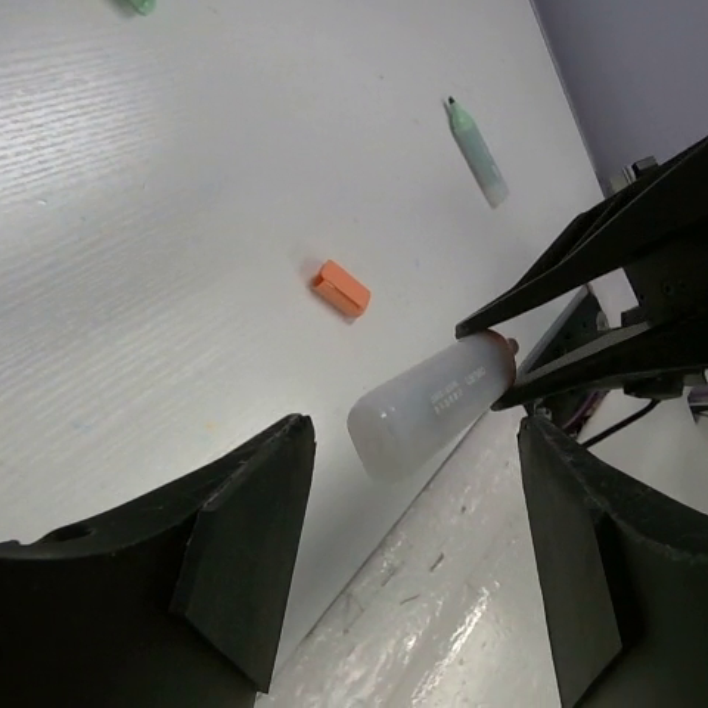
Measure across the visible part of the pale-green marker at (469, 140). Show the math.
Actual size ≈ 10.6 cm
Edges: (448, 97), (501, 203)
Size in pixels = √((501 - 448)² + (203 - 97)²) = 119 px
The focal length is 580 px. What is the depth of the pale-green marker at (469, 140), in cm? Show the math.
Distance = focal length × actual size / size in pixels = 580 × 10.6 / 119 = 51.7 cm
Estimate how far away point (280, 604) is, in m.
0.121
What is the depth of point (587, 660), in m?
0.084
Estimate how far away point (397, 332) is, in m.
0.440
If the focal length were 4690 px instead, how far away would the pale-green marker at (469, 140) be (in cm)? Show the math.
Distance = focal length × actual size / size in pixels = 4690 × 10.6 / 119 = 417.8 cm
